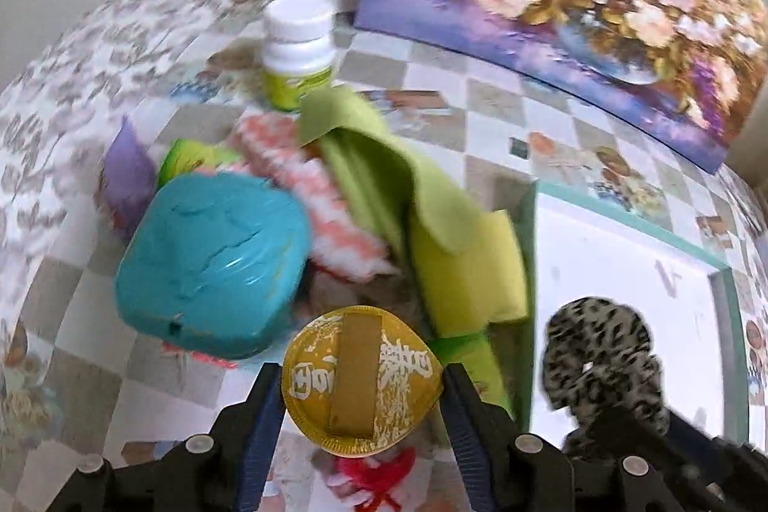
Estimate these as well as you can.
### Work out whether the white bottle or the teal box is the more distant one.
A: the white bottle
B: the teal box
A

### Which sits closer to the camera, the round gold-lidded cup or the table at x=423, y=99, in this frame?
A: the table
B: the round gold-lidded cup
B

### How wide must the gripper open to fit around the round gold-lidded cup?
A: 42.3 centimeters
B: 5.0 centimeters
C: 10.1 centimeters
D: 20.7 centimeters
B

